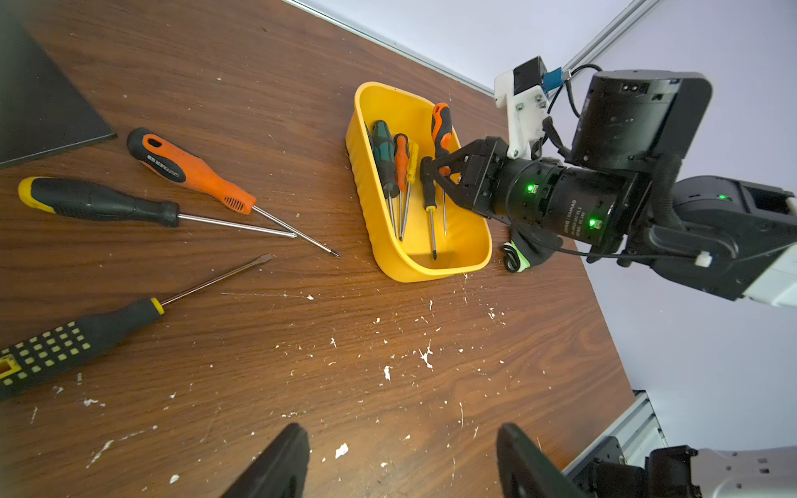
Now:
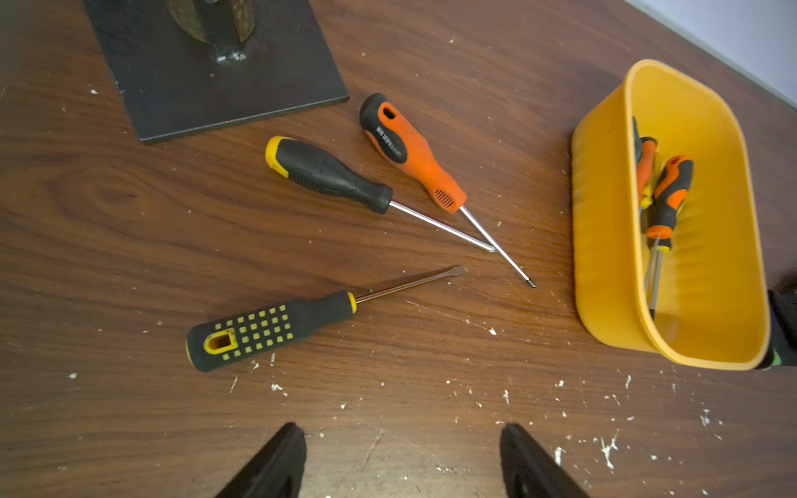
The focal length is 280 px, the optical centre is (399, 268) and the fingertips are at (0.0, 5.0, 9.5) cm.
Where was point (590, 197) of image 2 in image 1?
[361, 182]
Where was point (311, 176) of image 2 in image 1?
[81, 207]
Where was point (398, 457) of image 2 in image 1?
[241, 420]
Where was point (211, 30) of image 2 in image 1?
out of view
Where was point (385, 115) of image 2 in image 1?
[151, 144]
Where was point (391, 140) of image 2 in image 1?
[164, 164]
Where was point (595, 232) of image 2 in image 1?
[368, 205]
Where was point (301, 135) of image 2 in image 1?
[66, 174]
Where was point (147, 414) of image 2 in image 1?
out of view
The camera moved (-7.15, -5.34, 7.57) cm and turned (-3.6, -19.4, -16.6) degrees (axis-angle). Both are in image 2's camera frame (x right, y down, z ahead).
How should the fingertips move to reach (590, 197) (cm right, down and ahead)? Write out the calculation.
Match in image 1: (361, 182)
Lens distortion: small
With the camera's turn undone = (361, 182) rotated by (3.6, 19.4, 16.6) degrees = (486, 166)
Parallax in x = 486 - 590 = -104 px
Pixels from centre = 486 - 399 = 87 px
Depth = (focal length * move right - pixels from centre * move ahead) / parallax = (280 * (-7.15) - 87 * 7.57) / (-104) = (-2002 - 658.59) / (-104) = -2660.59 / (-104) = 25.6 cm
Right of the camera ≈ 17.5 cm
Down from the camera ≈ -6.1 cm
Offset = (right, down, depth) - fingertips = (17.5, -6.1, 25.6) - (0.0, 5.0, 9.5) = (17.5, -11.1, 16.1) cm
Between the fingers? no
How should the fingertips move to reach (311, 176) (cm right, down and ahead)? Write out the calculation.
Match in image 1: (81, 207)
Lens distortion: small
With the camera's turn undone = (81, 207) rotated by (3.6, 19.4, 16.6) degrees = (261, 147)
Parallax in x = 261 - 311 = -50 px
Pixels from centre = 261 - 399 = -138 px
Depth = (focal length * move right - pixels from centre * move ahead) / parallax = (280 * (-7.15) - (-138) * 7.57) / (-50) = (-2002 - (-1044.66)) / (-50) = -957.34 / (-50) = 19.1 cm
Right of the camera ≈ -6.1 cm
Down from the camera ≈ -5.9 cm
Offset = (right, down, depth) - fingertips = (-6.1, -5.9, 19.1) - (0.0, 5.0, 9.5) = (-6.1, -10.9, 9.6) cm
Between the fingers? no
